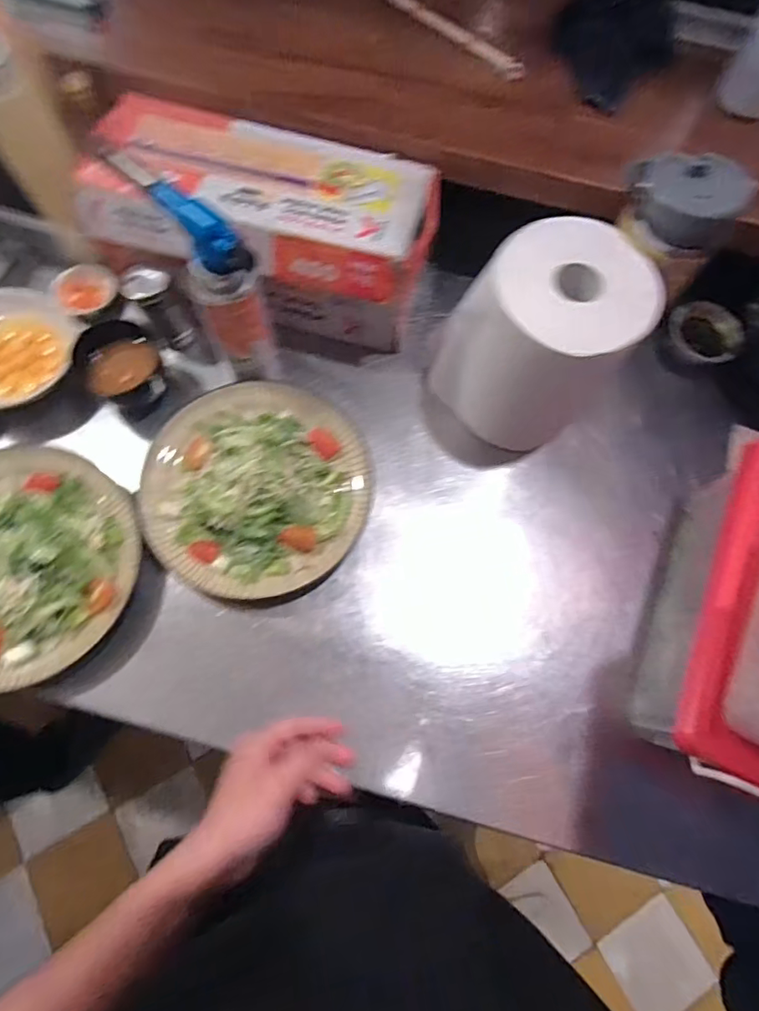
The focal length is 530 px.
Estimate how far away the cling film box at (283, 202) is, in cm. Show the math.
Endpoints: (77, 169), (425, 266)
Real size ≈ 41.5 cm
Size in pixels = √((425 − 77)² + (266 − 169)²) = 361 px
Depth = focal length × real size ÷ size in pixels = 530 × 41.5 ÷ 361 = 60.9 cm
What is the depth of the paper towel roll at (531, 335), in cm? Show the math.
Endpoints: (622, 233), (458, 421)
Real size ≈ 26.2 cm
Size in pixels = √((622 − 458)² + (421 − 233)²) = 249 px
Depth = focal length × real size ÷ size in pixels = 530 × 26.2 ÷ 249 = 55.8 cm
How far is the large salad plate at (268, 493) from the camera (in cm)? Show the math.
Endpoints: (137, 493), (371, 492)
Real size ≈ 25.2 cm
Size in pixels = √((371 − 137)² + (493 − 492)²) = 234 px
Depth = focal length × real size ÷ size in pixels = 530 × 25.2 ÷ 234 = 57.1 cm
